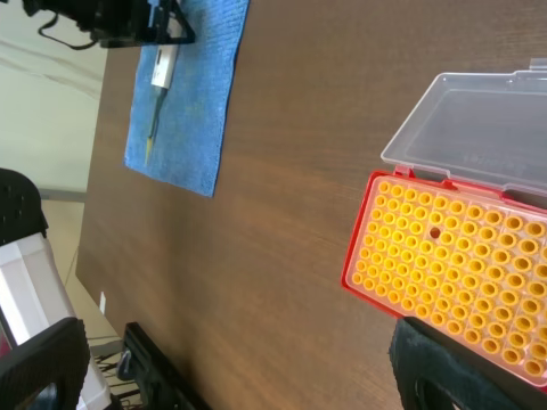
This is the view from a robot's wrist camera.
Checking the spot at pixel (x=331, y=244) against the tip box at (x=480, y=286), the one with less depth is the tip box at (x=480, y=286).
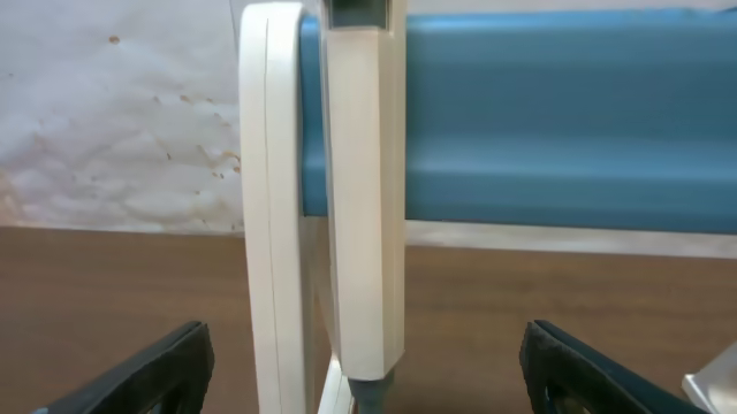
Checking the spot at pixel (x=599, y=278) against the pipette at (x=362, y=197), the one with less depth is the pipette at (x=362, y=197).
